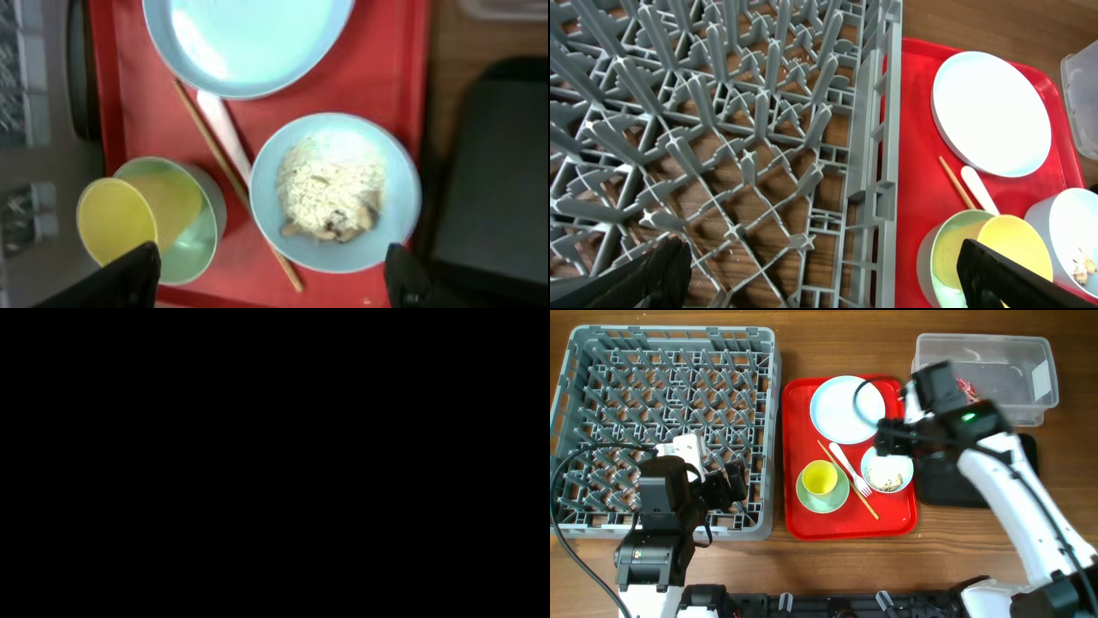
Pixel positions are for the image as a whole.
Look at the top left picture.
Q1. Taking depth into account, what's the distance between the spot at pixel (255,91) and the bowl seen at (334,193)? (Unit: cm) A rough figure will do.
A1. 11 cm

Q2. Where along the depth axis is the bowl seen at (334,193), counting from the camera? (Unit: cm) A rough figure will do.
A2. 24 cm

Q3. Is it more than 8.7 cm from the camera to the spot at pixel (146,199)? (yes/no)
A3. Yes

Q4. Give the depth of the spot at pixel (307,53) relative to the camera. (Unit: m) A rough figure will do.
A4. 0.23 m

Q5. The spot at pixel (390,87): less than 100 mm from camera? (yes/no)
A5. No

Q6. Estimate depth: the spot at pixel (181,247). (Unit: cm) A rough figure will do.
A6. 30 cm

